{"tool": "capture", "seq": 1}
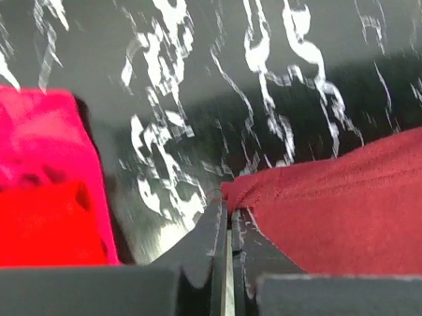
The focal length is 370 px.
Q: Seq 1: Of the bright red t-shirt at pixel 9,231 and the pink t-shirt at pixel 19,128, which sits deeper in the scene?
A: Of the bright red t-shirt at pixel 9,231 and the pink t-shirt at pixel 19,128, the one sitting further away is the pink t-shirt.
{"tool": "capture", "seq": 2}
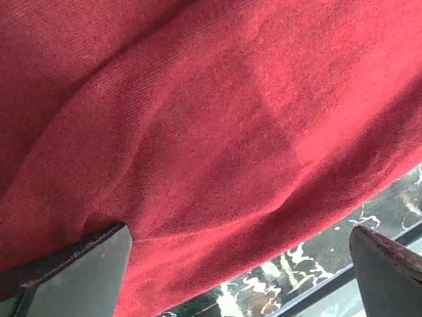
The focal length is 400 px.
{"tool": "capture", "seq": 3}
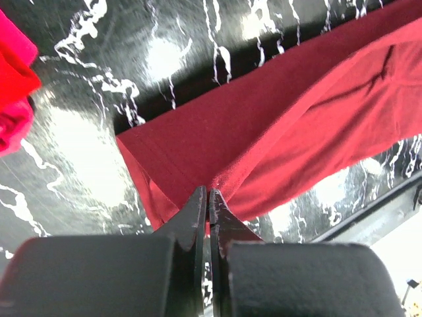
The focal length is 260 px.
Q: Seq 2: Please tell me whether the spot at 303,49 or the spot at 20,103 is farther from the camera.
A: When the spot at 303,49 and the spot at 20,103 are compared by camera distance, the farther is the spot at 303,49.
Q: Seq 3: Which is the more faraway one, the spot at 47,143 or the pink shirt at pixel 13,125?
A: Between the spot at 47,143 and the pink shirt at pixel 13,125, the one lying at greater depth is the spot at 47,143.
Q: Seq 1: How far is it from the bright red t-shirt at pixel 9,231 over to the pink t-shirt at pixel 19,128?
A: A straight line from the bright red t-shirt at pixel 9,231 to the pink t-shirt at pixel 19,128 would be 87mm long.
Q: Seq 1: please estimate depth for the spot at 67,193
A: The depth at the spot at 67,193 is 270mm.
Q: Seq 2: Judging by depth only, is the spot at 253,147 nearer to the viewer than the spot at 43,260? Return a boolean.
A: False
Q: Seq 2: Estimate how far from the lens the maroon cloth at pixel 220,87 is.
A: The maroon cloth at pixel 220,87 sits 124mm from the camera.
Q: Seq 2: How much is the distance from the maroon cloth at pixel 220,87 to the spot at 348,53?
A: The segment joining the maroon cloth at pixel 220,87 and the spot at 348,53 has a length of 47mm.
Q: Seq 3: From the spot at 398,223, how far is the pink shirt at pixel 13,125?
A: A string stretched from the spot at 398,223 to the pink shirt at pixel 13,125 would measure 771mm.
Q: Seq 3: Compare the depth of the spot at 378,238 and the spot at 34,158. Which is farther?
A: Given the spot at 378,238 and the spot at 34,158, the farther one from the lens is the spot at 378,238.
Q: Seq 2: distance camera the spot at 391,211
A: The range from the camera to the spot at 391,211 is 267mm.
